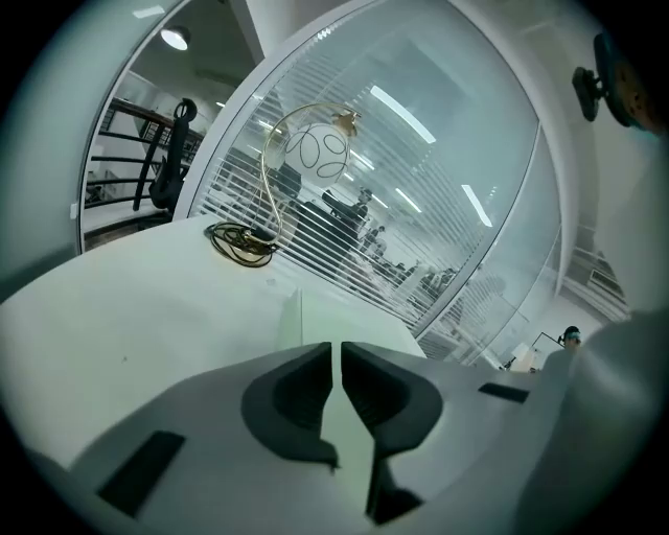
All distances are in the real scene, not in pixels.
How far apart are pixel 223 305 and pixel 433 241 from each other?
642mm

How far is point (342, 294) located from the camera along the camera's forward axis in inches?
18.83

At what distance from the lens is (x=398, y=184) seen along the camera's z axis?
0.434m

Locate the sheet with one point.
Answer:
[337, 319]

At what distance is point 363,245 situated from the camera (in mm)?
494

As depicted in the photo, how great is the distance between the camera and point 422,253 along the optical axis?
0.542m

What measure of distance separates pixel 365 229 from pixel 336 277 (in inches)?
7.15

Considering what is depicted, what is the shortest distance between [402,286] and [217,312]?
58.9cm

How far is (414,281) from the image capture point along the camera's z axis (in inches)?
23.12

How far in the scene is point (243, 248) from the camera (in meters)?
0.289

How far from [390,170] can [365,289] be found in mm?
402

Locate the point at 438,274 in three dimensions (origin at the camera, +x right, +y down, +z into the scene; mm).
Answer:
(435, 28, 592)

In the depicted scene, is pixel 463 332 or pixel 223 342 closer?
pixel 223 342

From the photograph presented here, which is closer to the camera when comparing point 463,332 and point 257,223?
point 257,223

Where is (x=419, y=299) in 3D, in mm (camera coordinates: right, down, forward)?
(369, 138, 630)

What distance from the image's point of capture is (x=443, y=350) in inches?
32.00

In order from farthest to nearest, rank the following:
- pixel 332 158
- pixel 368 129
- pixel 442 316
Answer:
pixel 442 316 → pixel 368 129 → pixel 332 158

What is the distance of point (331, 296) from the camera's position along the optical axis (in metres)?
0.424
